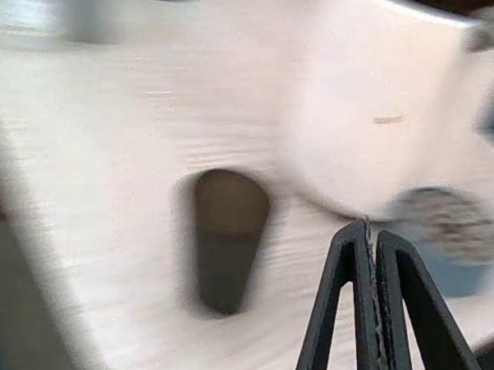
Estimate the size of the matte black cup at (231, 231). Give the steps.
Real size ≈ 12.4 cm
Endpoints: (231, 171), (231, 313)
Size in the image = 313 - 171 = 142 px
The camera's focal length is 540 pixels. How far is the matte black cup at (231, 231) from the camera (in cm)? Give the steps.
Depth = focal length · real size / size in the image = 540 · 12.4 / 142 = 47.2 cm
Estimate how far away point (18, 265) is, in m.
1.44
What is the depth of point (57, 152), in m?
0.59
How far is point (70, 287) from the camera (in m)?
0.47
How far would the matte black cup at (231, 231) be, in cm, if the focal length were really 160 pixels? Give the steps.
Depth = focal length · real size / size in the image = 160 · 12.4 / 142 = 14.0 cm
